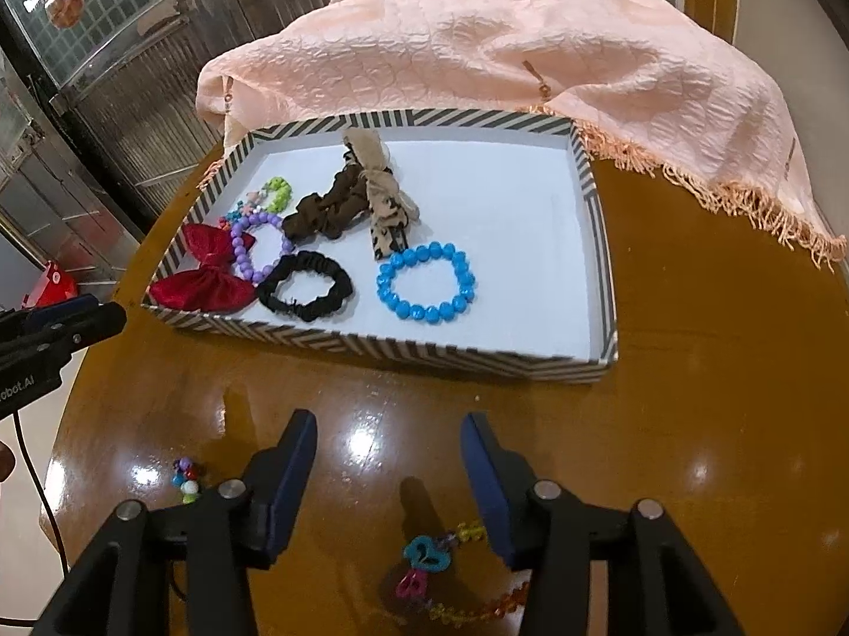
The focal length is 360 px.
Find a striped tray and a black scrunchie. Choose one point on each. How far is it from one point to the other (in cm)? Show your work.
Striped tray: pixel (504, 185), depth ≈ 26.6 cm
Black scrunchie: pixel (307, 260), depth ≈ 25.6 cm
Gap across the image ≈ 16.7 cm
Depth gap = 26.6 − 25.6 = 1.0 cm
Straight-line distance = √(gap across the image² + depth gap²) = √(16.7² + 1.0²) = 16.7 cm
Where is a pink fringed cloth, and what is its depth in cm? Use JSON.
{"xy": [465, 25], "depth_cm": 27.2}
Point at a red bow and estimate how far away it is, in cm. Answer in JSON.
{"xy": [209, 289], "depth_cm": 25.0}
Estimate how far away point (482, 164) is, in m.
0.283
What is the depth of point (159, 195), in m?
1.057
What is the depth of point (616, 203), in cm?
24.2
